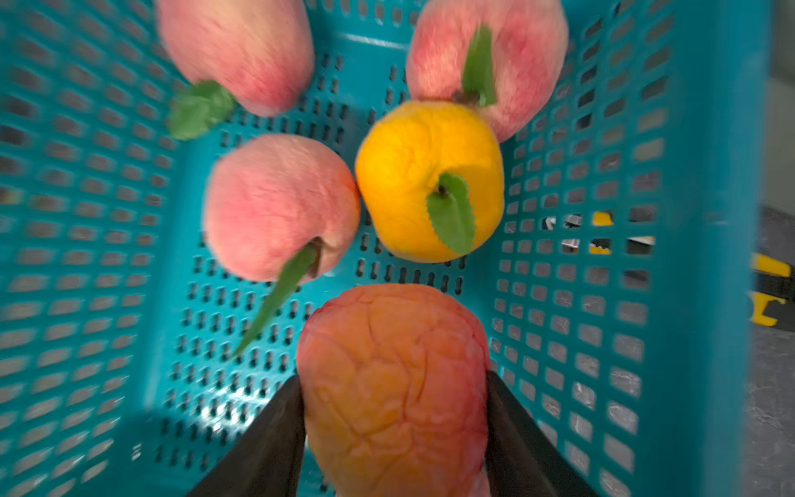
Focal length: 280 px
- You're looking through the wrist camera. How would you move to aim straight at the yellow fruit at (x=430, y=180)?
- Right by 0.016 meters, up by 0.055 meters
- You're looking through the wrist camera. How would you move to aim straight at the pink peach at (x=282, y=206)?
- Left by 0.045 meters, up by 0.050 meters
- You're looking through the wrist camera. How would you move to aim straight at the basket at (x=709, y=171)?
- Right by 0.094 meters, up by 0.068 meters
- If I'm looking through this camera, how far away is the pink peach at (x=282, y=206)?
- Around 0.111 meters
- Looking down the gripper's axis, how far ahead of the tips is the yellow fruit at (x=430, y=180)?
- Around 0.057 meters
